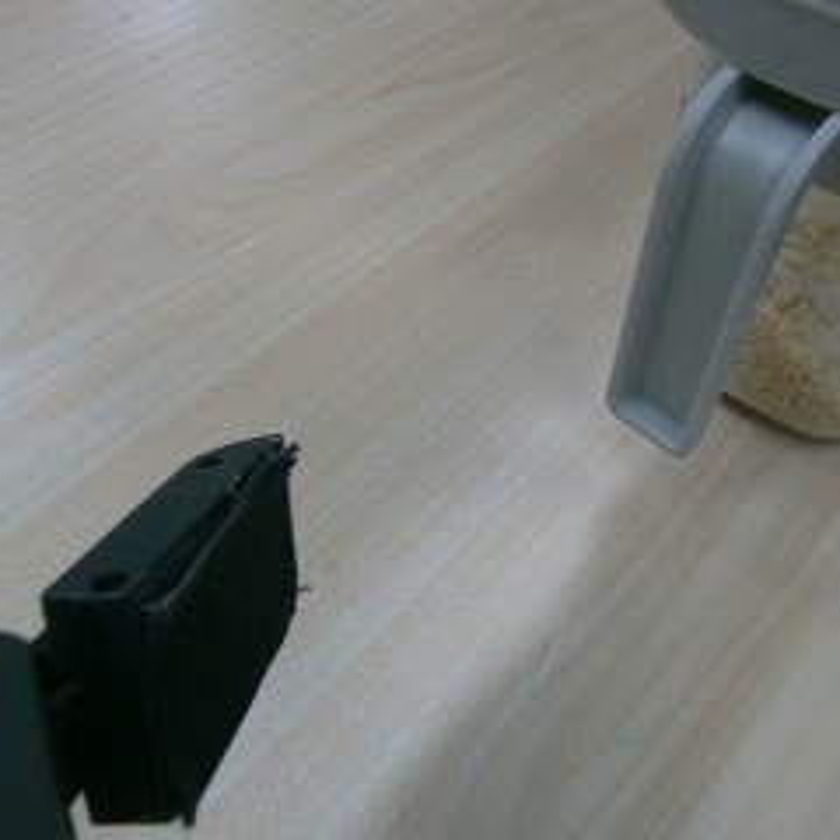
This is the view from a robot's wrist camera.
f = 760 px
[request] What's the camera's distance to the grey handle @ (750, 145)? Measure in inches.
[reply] 5 in.
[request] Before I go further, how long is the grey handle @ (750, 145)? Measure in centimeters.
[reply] 7 cm.
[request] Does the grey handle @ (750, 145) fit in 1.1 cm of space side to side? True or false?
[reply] False.
